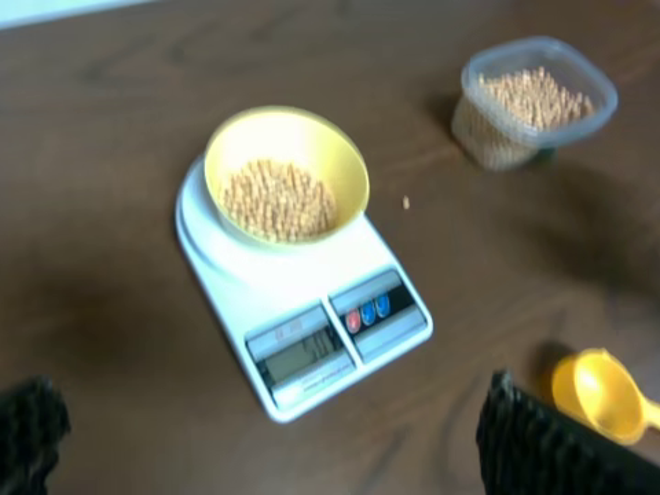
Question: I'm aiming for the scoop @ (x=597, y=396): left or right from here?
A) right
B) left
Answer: A

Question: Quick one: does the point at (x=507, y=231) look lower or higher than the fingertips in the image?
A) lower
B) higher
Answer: B

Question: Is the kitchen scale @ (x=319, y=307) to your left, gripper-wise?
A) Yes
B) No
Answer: B

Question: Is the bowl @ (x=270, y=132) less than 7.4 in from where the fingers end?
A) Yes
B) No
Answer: B

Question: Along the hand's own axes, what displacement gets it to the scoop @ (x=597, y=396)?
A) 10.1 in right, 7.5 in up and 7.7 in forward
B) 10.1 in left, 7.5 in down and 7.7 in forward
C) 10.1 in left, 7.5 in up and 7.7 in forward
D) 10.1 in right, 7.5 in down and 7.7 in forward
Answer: D

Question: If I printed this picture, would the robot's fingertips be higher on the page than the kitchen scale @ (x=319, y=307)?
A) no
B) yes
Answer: A

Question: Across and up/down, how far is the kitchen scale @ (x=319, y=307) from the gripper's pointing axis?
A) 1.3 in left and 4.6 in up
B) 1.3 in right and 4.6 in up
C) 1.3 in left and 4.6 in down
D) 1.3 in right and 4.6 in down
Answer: D

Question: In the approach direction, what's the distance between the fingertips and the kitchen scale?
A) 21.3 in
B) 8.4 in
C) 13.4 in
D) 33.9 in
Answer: B

